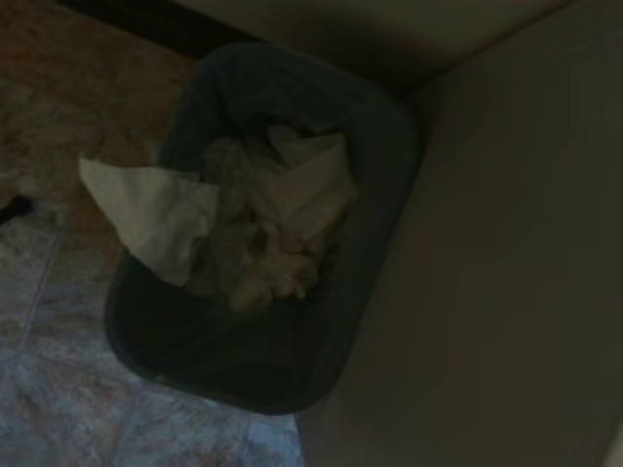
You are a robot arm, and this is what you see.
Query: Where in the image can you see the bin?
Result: [147, 332]
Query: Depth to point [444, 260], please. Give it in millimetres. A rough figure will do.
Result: 489
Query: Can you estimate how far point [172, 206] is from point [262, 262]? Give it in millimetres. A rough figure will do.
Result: 238
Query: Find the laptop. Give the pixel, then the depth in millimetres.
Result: Not visible
